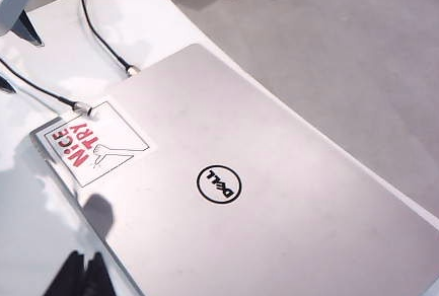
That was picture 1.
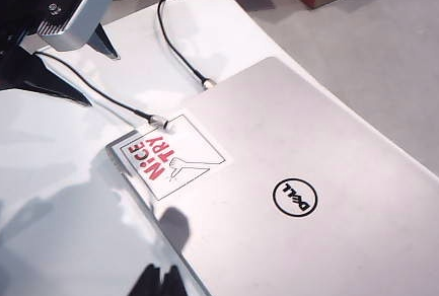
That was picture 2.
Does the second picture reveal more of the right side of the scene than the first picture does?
no
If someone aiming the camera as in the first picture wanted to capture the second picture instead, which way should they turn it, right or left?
left
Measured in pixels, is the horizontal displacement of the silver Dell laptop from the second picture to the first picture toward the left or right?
left
